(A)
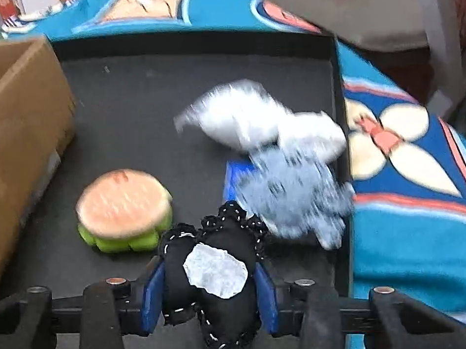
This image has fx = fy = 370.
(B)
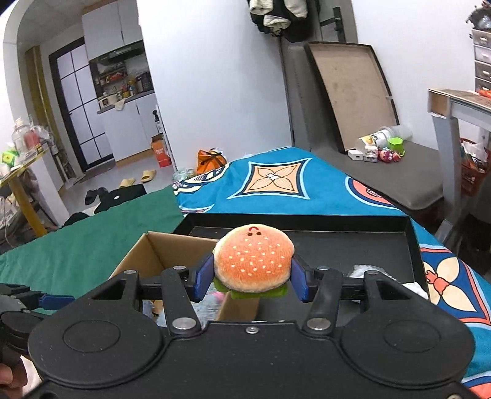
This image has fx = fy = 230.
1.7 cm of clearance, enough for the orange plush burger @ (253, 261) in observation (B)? No.
